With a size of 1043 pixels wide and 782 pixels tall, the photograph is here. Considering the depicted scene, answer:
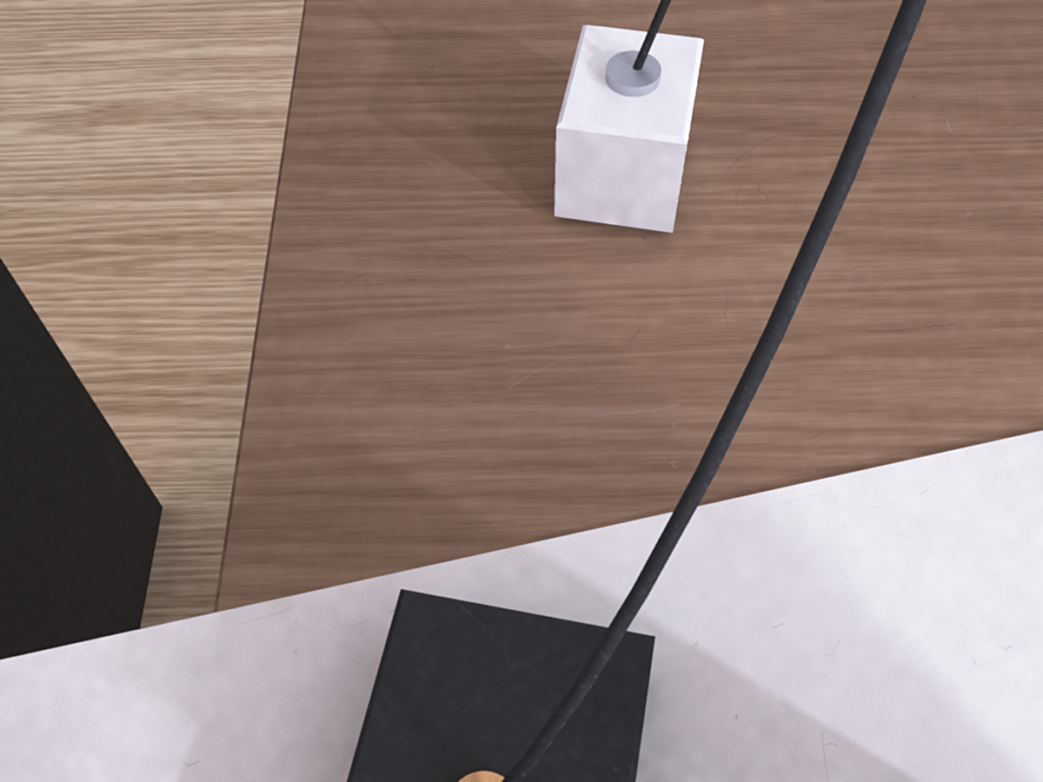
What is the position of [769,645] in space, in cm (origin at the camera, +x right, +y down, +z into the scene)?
(8.6, 8.8, 36.4)

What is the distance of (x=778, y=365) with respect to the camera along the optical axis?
0.43m

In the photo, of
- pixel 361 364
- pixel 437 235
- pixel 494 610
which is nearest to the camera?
pixel 494 610

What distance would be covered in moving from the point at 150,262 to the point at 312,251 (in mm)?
1146

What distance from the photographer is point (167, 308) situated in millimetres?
1472

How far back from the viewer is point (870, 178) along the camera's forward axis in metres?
0.49

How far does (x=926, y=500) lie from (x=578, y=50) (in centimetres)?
23.4

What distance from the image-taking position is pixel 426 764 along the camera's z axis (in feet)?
1.01

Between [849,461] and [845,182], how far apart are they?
0.24 metres

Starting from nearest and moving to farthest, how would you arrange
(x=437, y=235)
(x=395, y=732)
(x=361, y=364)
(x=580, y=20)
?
(x=395, y=732), (x=361, y=364), (x=437, y=235), (x=580, y=20)

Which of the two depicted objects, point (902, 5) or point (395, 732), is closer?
point (902, 5)

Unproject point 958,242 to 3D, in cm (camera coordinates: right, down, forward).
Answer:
(19.3, -6.6, 46.6)

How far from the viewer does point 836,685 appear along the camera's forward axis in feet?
1.17

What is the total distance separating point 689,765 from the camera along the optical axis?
1.124ft

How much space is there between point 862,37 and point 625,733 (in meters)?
0.39

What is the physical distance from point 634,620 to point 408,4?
1.181 feet

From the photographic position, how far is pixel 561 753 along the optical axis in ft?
1.02

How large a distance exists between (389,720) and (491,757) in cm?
3.3

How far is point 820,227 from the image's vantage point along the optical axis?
0.631 ft

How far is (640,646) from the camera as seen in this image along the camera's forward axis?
0.33 m

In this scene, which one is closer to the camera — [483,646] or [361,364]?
[483,646]

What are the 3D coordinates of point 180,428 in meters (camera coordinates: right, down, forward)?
(-0.442, 0.049, 1.364)

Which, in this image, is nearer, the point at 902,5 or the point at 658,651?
the point at 902,5
